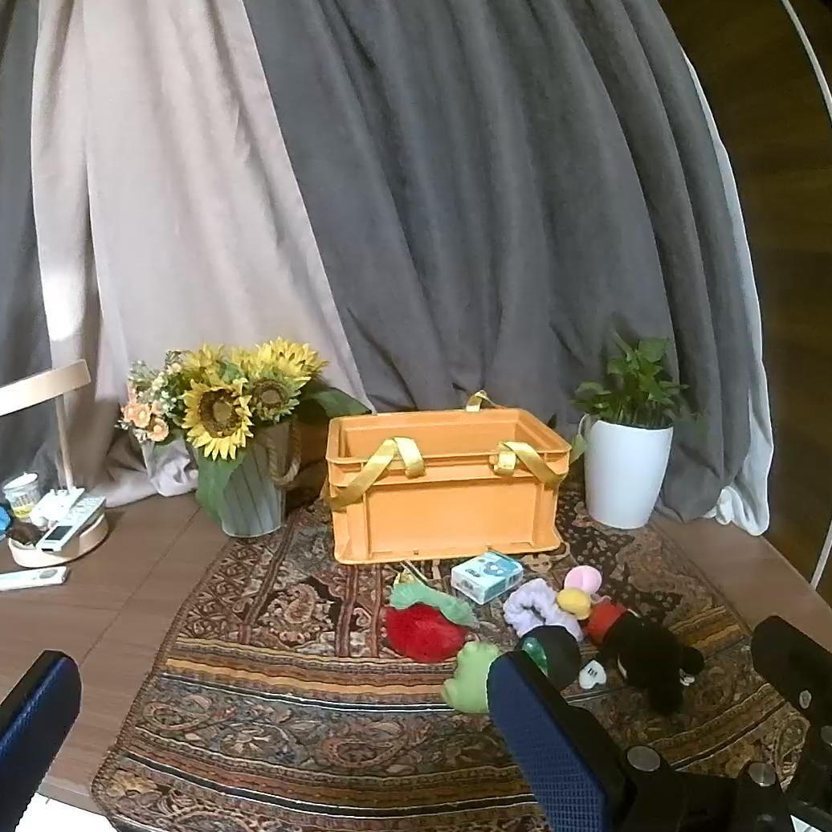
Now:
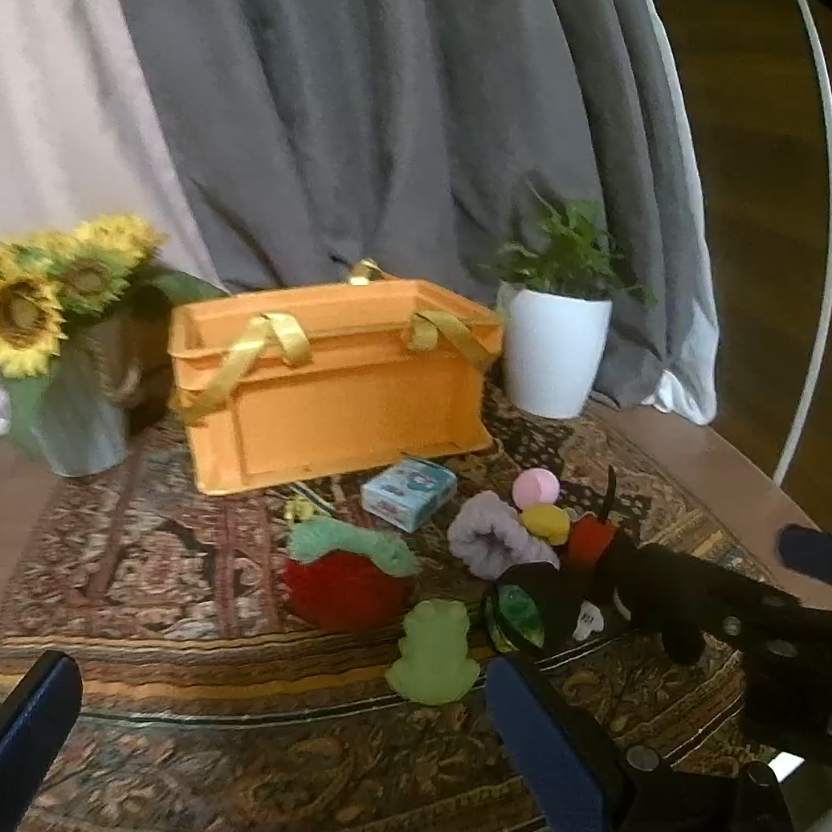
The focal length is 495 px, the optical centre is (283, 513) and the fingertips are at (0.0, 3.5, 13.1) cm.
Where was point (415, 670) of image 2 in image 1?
[458, 687]
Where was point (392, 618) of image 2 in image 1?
[452, 655]
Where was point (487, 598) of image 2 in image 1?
[517, 648]
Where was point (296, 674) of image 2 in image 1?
[381, 683]
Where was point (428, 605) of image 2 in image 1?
[472, 644]
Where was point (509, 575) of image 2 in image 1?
[533, 631]
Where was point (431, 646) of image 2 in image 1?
[471, 672]
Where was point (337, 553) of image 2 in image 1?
[420, 605]
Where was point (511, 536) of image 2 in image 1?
[545, 609]
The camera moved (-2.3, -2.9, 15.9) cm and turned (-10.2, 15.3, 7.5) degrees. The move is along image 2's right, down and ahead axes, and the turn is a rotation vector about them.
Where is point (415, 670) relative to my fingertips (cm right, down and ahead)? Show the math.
In image 1: (458, 687)
Lens distortion: too large to triangulate
Depth ≈ 26.5 cm
Right of the camera ≈ 7.5 cm
Down from the camera ≈ 9.0 cm
From the fingertips = (right, down, depth) - fingertips = (7.5, 9.0, 26.5) - (0.0, 3.5, 13.1) = (7.5, 5.5, 13.4) cm
Between the fingers? no
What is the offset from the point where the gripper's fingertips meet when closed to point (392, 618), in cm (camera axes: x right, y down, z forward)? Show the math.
In image 1: (452, 655)
Lens distortion: too large to triangulate
Depth ≈ 29.6 cm
Right of the camera ≈ 6.7 cm
Down from the camera ≈ 6.5 cm
From the fingertips = (right, down, depth) - fingertips = (6.7, 6.5, 29.6) - (0.0, 3.5, 13.1) = (6.7, 3.0, 16.5) cm
Between the fingers? no
